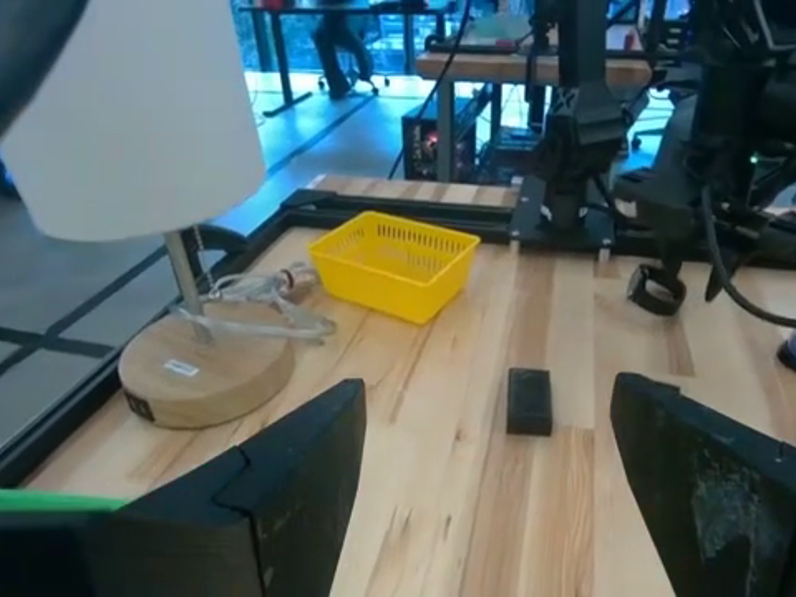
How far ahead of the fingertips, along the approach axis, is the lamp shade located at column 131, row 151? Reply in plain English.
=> Looks like 229 millimeters.
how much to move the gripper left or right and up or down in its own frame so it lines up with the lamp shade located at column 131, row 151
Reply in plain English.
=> It's 197 millimeters left and 32 millimeters up in the gripper's frame.
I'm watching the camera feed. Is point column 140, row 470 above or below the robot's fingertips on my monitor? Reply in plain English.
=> Point column 140, row 470 appears below the robot's fingertips in the 2D image.
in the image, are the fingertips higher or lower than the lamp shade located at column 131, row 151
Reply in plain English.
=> The fingertips are lower in the image.
